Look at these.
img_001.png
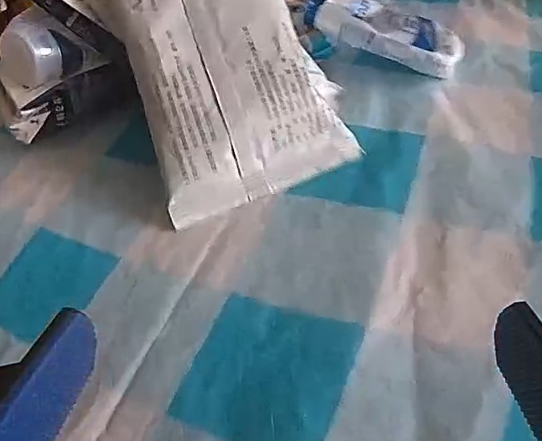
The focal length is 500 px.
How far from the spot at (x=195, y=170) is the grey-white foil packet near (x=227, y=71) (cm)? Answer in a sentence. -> A straight line from the grey-white foil packet near (x=227, y=71) to the spot at (x=195, y=170) would be 4 centimetres long.
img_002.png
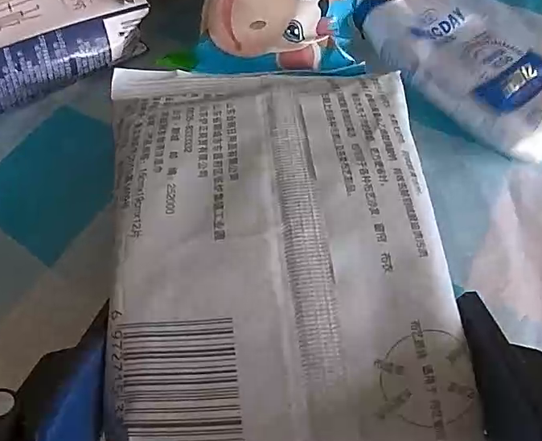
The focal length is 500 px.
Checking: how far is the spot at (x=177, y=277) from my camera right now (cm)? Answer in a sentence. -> The range from the camera to the spot at (x=177, y=277) is 10 centimetres.
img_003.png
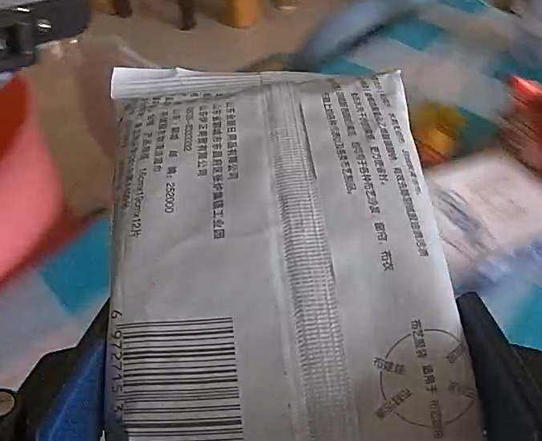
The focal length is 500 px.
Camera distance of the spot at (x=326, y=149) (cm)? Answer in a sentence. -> The range from the camera to the spot at (x=326, y=149) is 12 centimetres.
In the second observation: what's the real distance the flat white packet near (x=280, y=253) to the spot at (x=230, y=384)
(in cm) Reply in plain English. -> Straight-line distance, the flat white packet near (x=280, y=253) to the spot at (x=230, y=384): 3 centimetres.
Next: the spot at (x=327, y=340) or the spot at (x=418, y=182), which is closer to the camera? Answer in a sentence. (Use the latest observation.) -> Of the spot at (x=327, y=340) and the spot at (x=418, y=182), the one in front from the camera's view is the spot at (x=327, y=340).
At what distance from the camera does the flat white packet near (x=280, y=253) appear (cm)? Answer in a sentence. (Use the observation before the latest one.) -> The range from the camera to the flat white packet near (x=280, y=253) is 11 centimetres.
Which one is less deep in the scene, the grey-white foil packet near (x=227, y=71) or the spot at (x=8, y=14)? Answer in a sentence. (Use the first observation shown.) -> Between the grey-white foil packet near (x=227, y=71) and the spot at (x=8, y=14), the one that comes first in depth is the grey-white foil packet near (x=227, y=71).
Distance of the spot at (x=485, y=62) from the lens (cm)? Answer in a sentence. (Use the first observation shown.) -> The spot at (x=485, y=62) appears at a camera distance of 28 centimetres.
